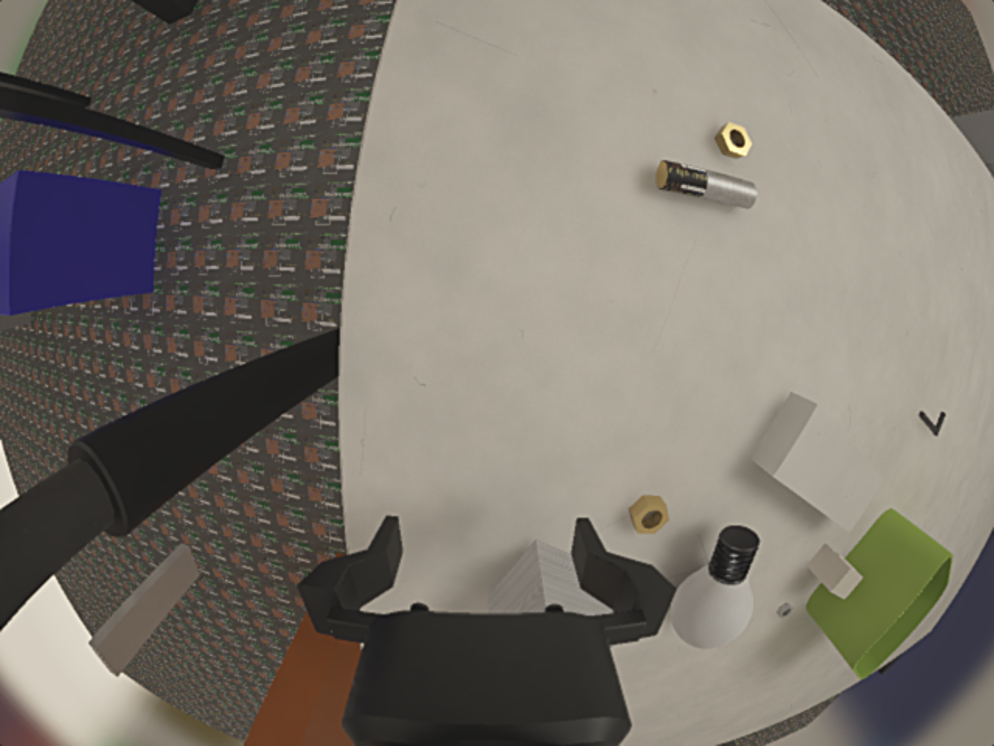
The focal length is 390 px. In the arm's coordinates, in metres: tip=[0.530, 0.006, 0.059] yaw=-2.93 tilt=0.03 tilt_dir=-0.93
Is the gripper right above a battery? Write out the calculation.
Battery: pixel (705, 184)
Spot straight below the gripper: (488, 470)
Offset right in the picture ≈ 0.096 m
Offset up in the picture ≈ 0.141 m
Picture right, in the arm's axes = (cos(yaw), sin(yaw)) = (cos(-2.93), sin(-2.93)) = (-0.978, -0.210)
Picture up, in the arm's axes = (-sin(yaw), cos(yaw)) = (0.210, -0.978)
Move = offset right · picture right + offset up · picture up = 0.096 · (-0.978, -0.210) + 0.141 · (0.210, -0.978) = (-0.064, -0.158) m
New position = tip + move = (0.530, 0.006) + (-0.064, -0.158) = (0.466, -0.152) m
Length of the move = √((-0.064)² + (-0.158)²) = 0.170 m
Lined up (within 0.02 m)? 0.170 ≥ 0.02, so no
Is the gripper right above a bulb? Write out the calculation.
Bulb: pixel (718, 592)
Spot straight below the gripper: (488, 470)
Offset right in the picture ≈ 0.129 m
Offset up in the picture ≈ -0.066 m
Picture right, in the arm's axes = (cos(yaw), sin(yaw)) = (cos(-2.93), sin(-2.93)) = (-0.978, -0.210)
Picture up, in the arm's axes = (-sin(yaw), cos(yaw)) = (0.210, -0.978)
Move = offset right · picture right + offset up · picture up = 0.129 · (-0.978, -0.210) + (-0.066) · (0.210, -0.978) = (-0.140, 0.037) m
New position = tip + move = (0.530, 0.006) + (-0.140, 0.037) = (0.390, 0.043) m
Length of the move = √((-0.140)² + 0.037²) = 0.145 m
Lined up (within 0.02 m)? 0.145 ≥ 0.02, so no
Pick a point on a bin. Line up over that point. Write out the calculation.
Bin: pixel (875, 569)
Spot straight below the gripper: (488, 470)
Offset right in the picture ≈ 0.327 m
Offset up in the picture ≈ -0.110 m
Picture right, in the arm's axes = (cos(yaw), sin(yaw)) = (cos(-2.93), sin(-2.93)) = (-0.978, -0.210)
Picture up, in the arm's axes = (-sin(yaw), cos(yaw)) = (0.210, -0.978)
Move = offset right · picture right + offset up · picture up = 0.327 · (-0.978, -0.210) + (-0.110) · (0.210, -0.978) = (-0.343, 0.039) m
New position = tip + move = (0.530, 0.006) + (-0.343, 0.039) = (0.187, 0.045) m
Length of the move = √((-0.343)² + 0.039²) = 0.345 m
Lined up before moving (within 0.02 m)? 0.345 ≥ 0.02, so no
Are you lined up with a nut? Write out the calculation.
Nut: pixel (653, 519)
Spot straight below the gripper: (488, 470)
Offset right in the picture ≈ 0.091 m
Offset up in the picture ≈ -0.032 m
Picture right, in the arm's axes = (cos(yaw), sin(yaw)) = (cos(-2.93), sin(-2.93)) = (-0.978, -0.210)
Picture up, in the arm's axes = (-sin(yaw), cos(yaw)) = (0.210, -0.978)
Move = offset right · picture right + offset up · picture up = 0.091 · (-0.978, -0.210) + (-0.032) · (0.210, -0.978) = (-0.096, 0.012) m
New position = tip + move = (0.530, 0.006) + (-0.096, 0.012) = (0.434, 0.018) m
Length of the move = √((-0.096)² + 0.012²) = 0.097 m
Lined up (within 0.02 m)? 0.097 ≥ 0.02, so no
